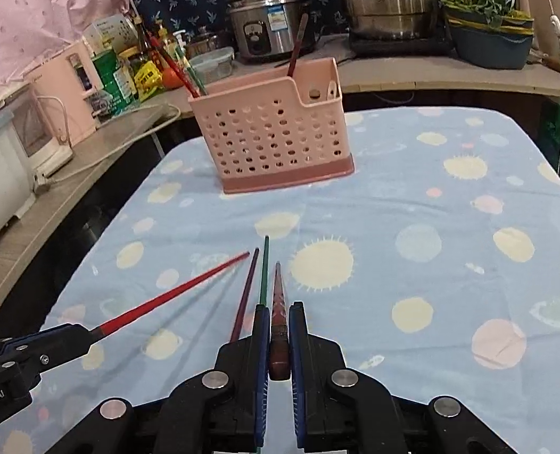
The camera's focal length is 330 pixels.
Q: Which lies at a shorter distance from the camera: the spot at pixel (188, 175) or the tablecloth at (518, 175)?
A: tablecloth at (518, 175)
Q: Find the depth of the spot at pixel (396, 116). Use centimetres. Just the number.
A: 53.1
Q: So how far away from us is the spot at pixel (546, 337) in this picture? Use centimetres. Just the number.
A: 19.1
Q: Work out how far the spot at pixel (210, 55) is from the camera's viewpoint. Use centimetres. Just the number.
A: 89.3
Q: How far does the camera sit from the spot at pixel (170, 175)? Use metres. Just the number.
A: 0.565
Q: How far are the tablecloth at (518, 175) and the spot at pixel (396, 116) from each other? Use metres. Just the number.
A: 0.251
